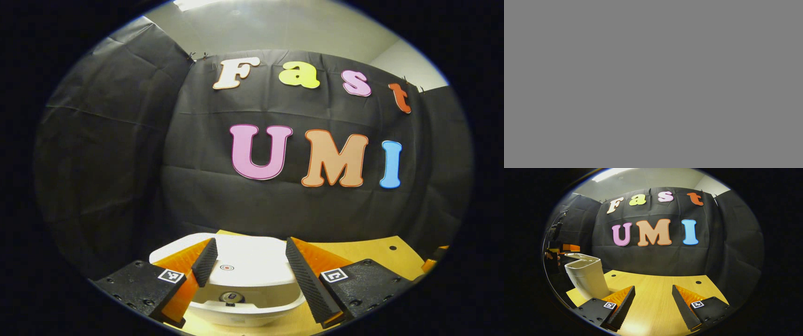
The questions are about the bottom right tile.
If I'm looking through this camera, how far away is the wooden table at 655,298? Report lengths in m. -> 0.409 m.
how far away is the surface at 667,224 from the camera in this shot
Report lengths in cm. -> 69.1 cm.
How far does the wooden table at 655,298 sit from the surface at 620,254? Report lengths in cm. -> 69.0 cm.
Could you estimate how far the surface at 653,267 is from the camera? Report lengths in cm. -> 81.0 cm.
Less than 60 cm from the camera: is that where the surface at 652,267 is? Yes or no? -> No.
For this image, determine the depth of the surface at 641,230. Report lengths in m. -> 0.764 m.
